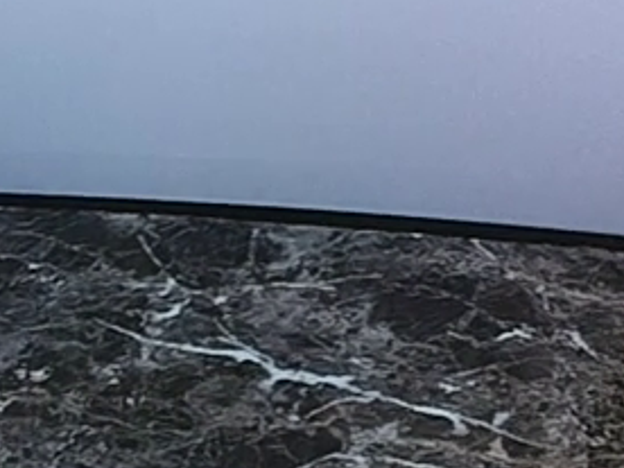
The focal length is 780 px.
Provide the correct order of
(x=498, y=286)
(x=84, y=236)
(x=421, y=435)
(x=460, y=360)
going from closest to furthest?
(x=421, y=435), (x=460, y=360), (x=498, y=286), (x=84, y=236)

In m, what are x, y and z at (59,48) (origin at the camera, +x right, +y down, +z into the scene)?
(-0.191, -0.147, 0.568)

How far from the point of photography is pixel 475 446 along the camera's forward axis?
485 millimetres

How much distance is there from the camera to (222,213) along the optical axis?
0.637 metres

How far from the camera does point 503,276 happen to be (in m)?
0.585

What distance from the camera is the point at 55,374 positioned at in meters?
0.525

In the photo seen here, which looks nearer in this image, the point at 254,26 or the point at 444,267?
the point at 254,26

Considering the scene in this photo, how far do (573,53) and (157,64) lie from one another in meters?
0.307

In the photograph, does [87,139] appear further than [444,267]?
Yes

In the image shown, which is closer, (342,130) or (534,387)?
(534,387)

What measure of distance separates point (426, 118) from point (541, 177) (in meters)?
0.109

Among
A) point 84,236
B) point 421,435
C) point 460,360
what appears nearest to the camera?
point 421,435

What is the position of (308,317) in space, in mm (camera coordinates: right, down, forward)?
(-2, 60, 559)

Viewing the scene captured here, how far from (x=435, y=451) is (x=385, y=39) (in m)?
0.280

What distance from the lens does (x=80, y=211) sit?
0.643m

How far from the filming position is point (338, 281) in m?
0.583

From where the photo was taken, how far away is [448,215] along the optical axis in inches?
25.56

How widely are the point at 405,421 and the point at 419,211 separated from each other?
0.679ft

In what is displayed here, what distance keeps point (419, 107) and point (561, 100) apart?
10.8 cm

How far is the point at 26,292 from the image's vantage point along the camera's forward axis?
579 millimetres

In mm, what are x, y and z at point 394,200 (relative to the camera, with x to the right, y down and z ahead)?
(69, -28, 644)

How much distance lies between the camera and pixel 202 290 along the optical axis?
57.9cm

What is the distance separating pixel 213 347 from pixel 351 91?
8.41 inches
